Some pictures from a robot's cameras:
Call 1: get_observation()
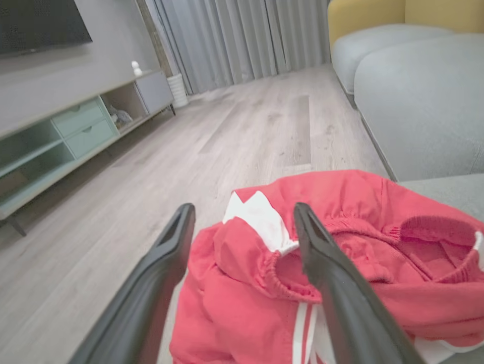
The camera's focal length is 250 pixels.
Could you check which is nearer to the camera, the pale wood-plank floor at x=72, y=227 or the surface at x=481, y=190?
The surface at x=481, y=190, it seems.

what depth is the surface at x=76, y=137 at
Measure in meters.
Looks like 1.67 meters.

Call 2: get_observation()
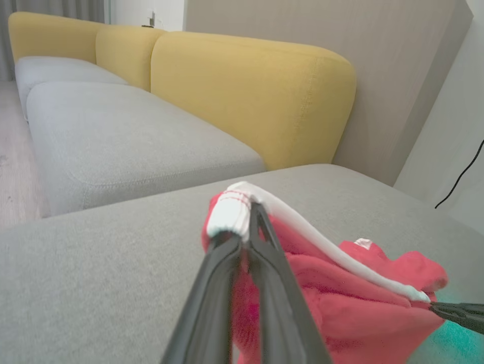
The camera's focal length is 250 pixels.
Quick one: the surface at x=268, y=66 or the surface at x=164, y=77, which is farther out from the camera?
The surface at x=164, y=77 lies farther out.

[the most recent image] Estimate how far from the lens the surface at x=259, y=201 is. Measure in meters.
0.10 meters or so.

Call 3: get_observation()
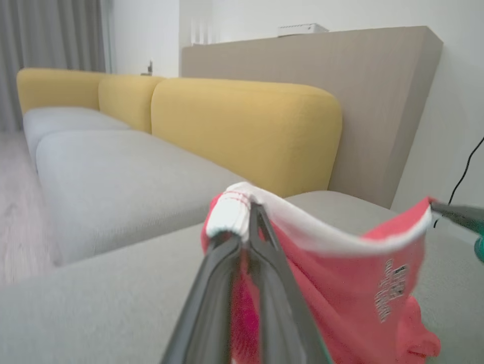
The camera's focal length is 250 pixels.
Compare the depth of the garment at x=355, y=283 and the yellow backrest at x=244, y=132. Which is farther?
The farther one is the yellow backrest.

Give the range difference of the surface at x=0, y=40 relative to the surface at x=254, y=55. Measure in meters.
Around 1.19 meters, I think.

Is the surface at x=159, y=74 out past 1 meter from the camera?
yes

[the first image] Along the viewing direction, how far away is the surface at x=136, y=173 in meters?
Looks like 1.66 meters.

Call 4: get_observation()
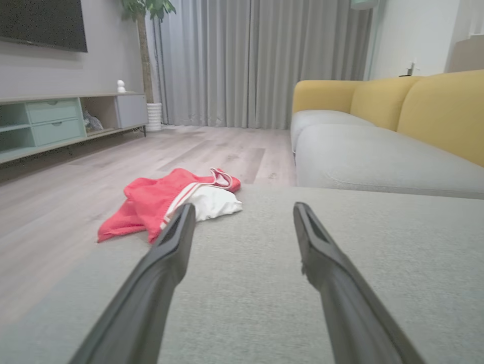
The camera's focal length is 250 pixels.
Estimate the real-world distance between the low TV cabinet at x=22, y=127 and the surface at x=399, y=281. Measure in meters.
Somewhere around 2.15 meters.

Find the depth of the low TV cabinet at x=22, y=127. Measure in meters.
Somewhere near 1.59 meters.

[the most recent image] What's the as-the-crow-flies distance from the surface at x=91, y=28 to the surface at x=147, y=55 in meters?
0.71 meters or so.

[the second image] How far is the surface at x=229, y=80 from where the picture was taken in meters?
Somewhere near 0.97 meters.

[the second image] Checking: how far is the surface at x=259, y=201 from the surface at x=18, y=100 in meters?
My estimate is 2.76 meters.

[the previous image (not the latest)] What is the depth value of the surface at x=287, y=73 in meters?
Roughly 1.15 meters.

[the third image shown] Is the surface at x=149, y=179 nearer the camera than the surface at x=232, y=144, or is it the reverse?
The nearer one is the surface at x=149, y=179.

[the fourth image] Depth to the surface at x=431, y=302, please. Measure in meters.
It's roughly 0.22 meters from the lens.

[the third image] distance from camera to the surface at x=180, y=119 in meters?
Depth: 1.32 meters.

